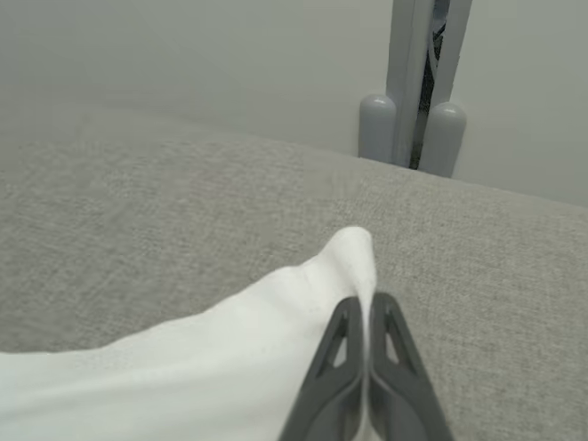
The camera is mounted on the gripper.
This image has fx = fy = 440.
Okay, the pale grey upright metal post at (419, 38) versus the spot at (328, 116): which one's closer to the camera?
Pretty sure it's the pale grey upright metal post at (419, 38).
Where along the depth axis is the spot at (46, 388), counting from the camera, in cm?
Roughly 12.7 cm.
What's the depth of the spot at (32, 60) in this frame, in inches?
Looks like 21.9 in.
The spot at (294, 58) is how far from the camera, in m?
It's about 0.437 m away.
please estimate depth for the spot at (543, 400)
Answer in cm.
Approximately 12.6 cm.
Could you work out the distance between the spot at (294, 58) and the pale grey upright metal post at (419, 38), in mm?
Approximately 122 mm.
